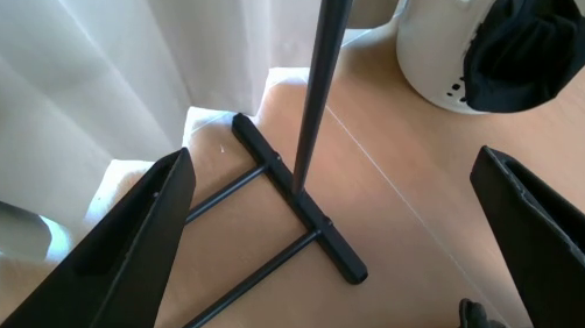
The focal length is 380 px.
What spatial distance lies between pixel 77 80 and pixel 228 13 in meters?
0.205

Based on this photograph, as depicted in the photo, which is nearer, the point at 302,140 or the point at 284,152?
the point at 302,140

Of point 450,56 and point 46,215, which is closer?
point 46,215

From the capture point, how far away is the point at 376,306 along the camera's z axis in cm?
68.4

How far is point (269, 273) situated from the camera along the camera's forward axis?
685mm

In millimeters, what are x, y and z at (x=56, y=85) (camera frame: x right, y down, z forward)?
(-290, -97, 481)

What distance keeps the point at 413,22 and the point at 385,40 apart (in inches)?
6.41

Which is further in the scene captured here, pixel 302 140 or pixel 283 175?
pixel 283 175

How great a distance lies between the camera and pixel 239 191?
0.753m

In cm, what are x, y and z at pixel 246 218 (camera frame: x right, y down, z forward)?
(-8.9, 10.4, 73.2)

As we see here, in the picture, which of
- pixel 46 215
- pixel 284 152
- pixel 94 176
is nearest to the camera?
pixel 46 215

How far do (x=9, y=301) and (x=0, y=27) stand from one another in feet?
1.656

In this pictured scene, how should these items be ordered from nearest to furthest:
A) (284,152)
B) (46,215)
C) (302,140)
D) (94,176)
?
(302,140) → (46,215) → (94,176) → (284,152)

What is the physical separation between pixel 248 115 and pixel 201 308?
388mm

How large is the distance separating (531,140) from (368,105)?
1.236ft

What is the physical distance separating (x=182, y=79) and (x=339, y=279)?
459 mm

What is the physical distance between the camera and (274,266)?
687mm

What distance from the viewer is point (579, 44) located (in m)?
0.516

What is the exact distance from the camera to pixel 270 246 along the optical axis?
0.714m

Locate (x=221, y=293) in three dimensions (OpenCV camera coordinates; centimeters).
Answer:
(-12.6, 23.2, 67.9)

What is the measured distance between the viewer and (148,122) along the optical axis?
59.2cm

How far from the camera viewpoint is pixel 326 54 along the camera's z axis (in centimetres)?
32.7

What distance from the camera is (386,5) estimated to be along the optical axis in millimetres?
816
